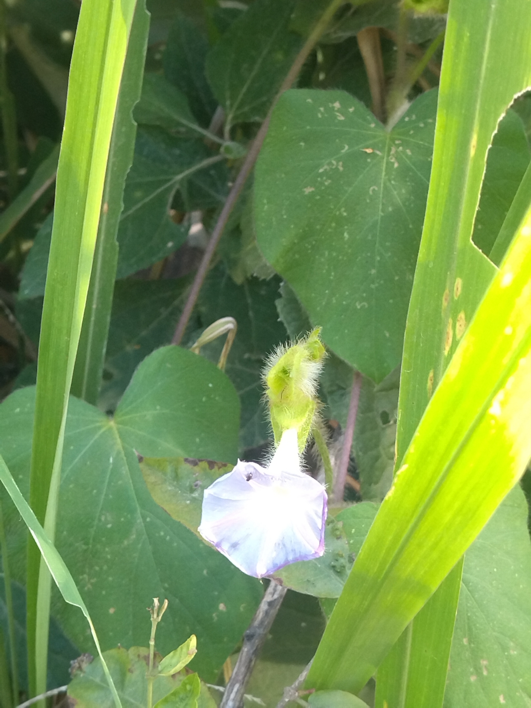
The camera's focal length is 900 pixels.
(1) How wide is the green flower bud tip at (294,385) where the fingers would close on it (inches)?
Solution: approximately 0.5 in
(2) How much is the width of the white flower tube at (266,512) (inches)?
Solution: approximately 1.1 in
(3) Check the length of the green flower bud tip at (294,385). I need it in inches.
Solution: approximately 1.3 in
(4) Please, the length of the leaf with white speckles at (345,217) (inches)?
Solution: approximately 3.7 in
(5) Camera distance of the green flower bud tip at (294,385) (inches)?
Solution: approximately 9.5 in
